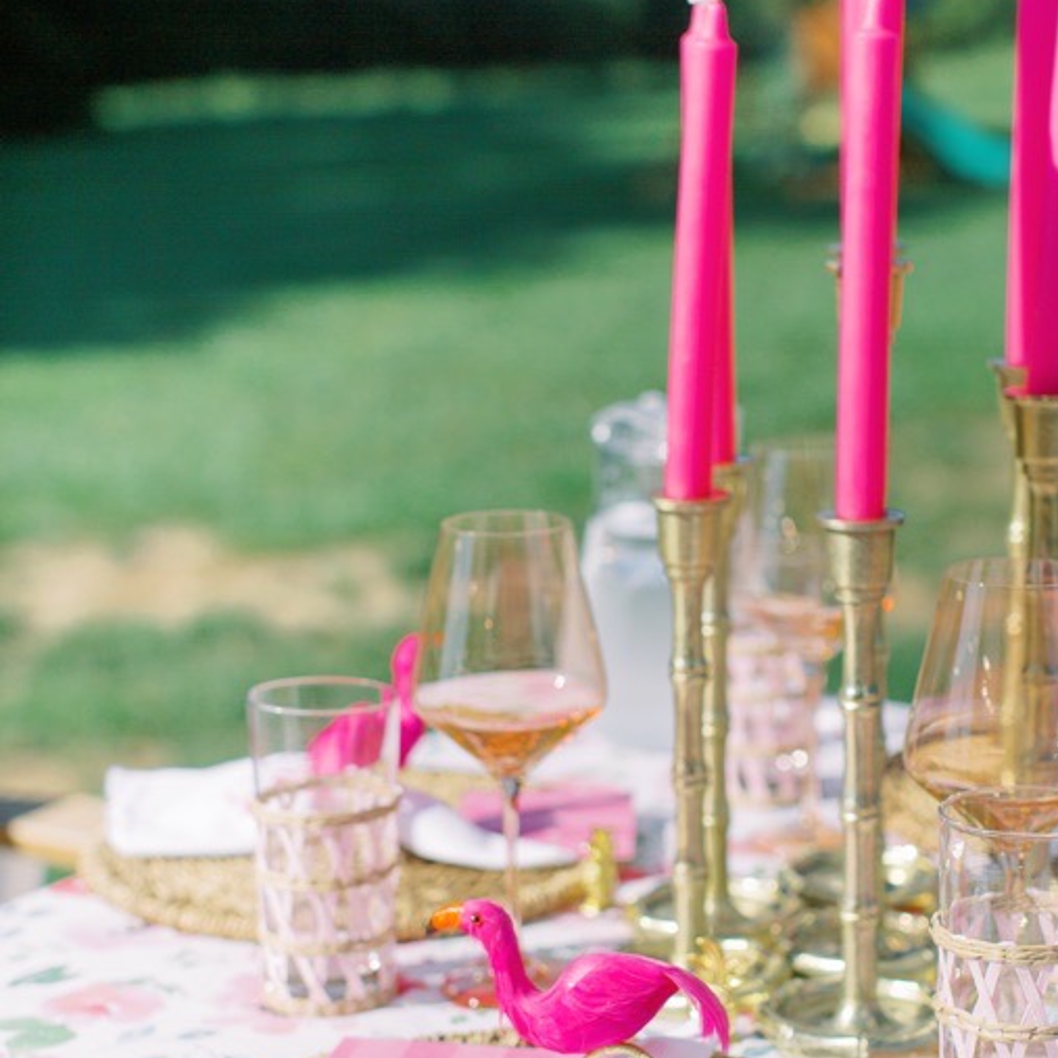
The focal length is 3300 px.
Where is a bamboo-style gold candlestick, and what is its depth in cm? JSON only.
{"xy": [827, 864], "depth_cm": 185.1}
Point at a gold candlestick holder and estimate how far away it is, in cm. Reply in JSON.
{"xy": [856, 986], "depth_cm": 161.5}
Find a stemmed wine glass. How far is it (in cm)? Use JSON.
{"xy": [510, 647], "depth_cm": 164.5}
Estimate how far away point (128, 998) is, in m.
1.688
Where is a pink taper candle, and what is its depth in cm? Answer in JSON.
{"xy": [869, 272], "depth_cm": 154.0}
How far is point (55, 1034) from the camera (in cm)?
164.0
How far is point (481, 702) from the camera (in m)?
1.650
